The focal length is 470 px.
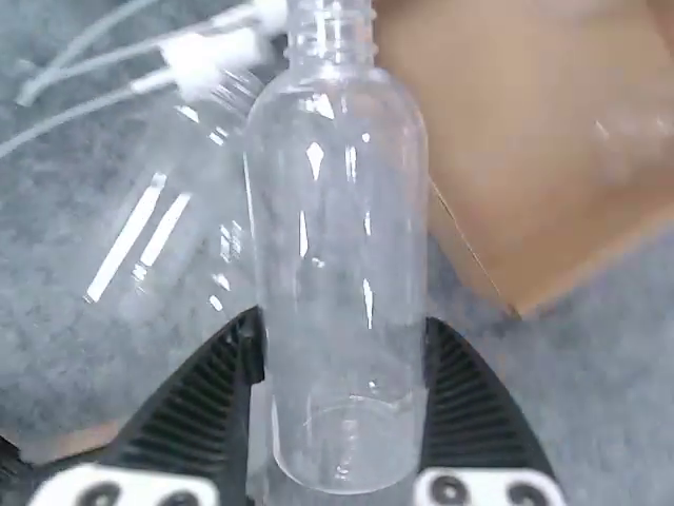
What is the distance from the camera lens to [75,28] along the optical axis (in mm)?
205

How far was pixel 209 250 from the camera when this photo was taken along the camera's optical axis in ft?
0.74

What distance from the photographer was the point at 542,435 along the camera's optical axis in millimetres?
261

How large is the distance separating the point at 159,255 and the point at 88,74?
3.34 inches

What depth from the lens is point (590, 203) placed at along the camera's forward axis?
9.99 inches

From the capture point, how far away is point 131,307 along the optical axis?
223 mm

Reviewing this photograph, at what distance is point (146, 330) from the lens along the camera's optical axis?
22.6cm

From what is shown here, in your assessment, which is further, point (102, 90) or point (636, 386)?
point (636, 386)

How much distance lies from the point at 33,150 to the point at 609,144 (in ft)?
0.92

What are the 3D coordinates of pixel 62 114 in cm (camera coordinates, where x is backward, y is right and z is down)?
(-21.0, -12.6, -6.2)

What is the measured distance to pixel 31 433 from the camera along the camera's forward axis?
0.732 ft

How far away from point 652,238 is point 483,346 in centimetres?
10.6

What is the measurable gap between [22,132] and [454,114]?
19.8cm

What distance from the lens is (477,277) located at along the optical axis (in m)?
0.22

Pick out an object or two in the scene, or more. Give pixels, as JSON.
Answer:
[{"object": "clear bottle", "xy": [338, 211]}]

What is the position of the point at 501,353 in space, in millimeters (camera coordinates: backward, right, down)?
(-250, 81, 52)
